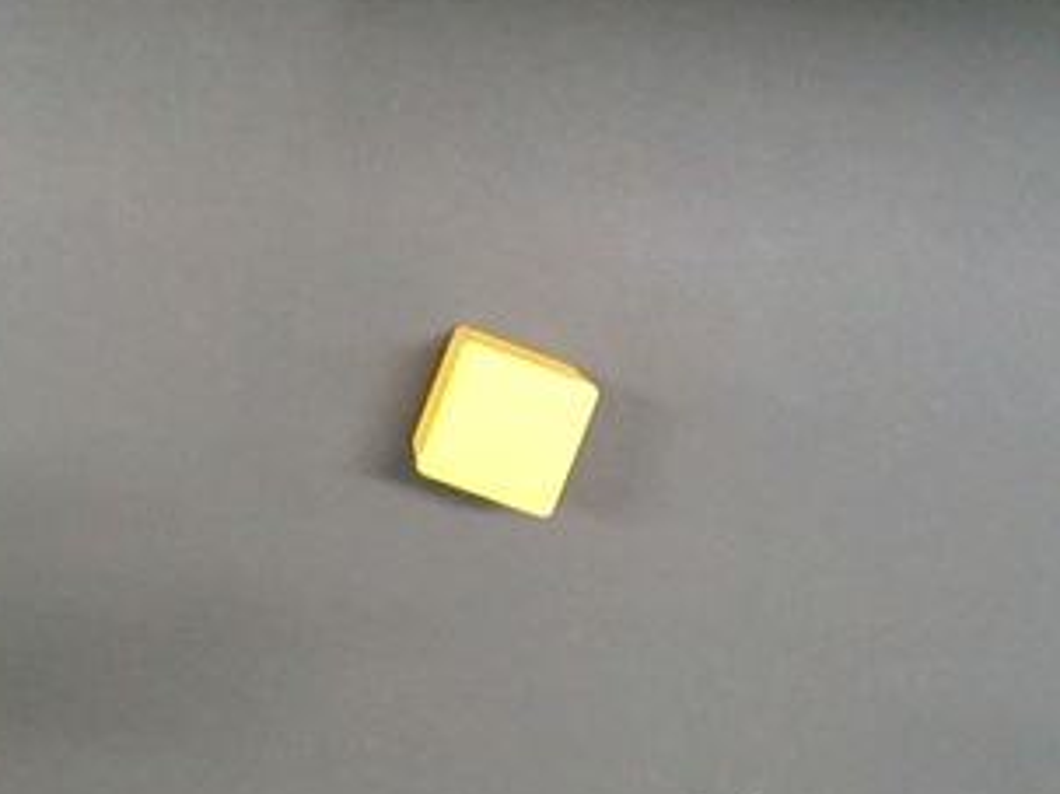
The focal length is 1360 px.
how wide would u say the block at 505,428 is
57 mm

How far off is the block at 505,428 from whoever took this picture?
466 mm

